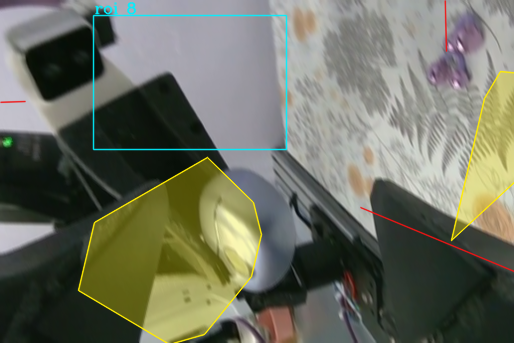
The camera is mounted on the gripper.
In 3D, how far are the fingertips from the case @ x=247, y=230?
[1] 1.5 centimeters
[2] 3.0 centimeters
[2]
